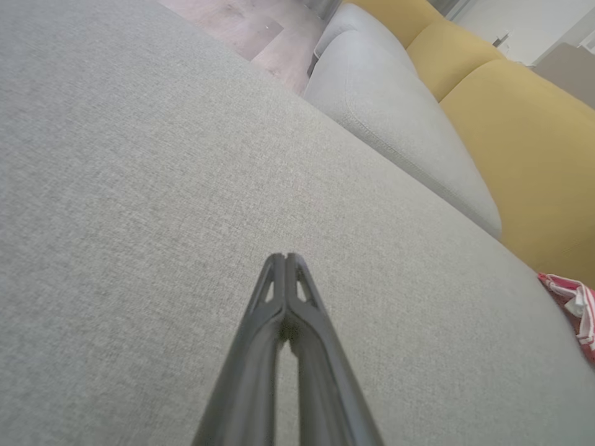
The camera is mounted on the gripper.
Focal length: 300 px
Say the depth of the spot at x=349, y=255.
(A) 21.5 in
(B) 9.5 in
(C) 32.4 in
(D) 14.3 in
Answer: (B)
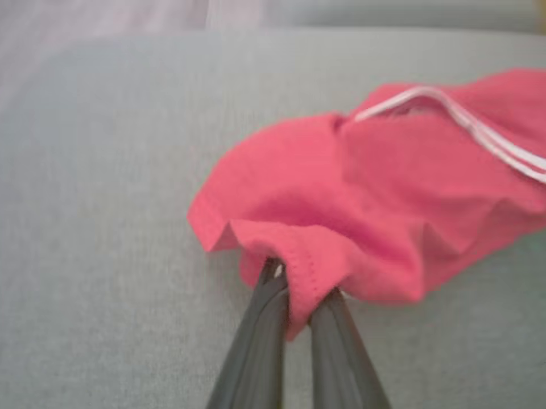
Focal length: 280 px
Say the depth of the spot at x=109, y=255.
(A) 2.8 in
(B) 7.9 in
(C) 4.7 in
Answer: (B)
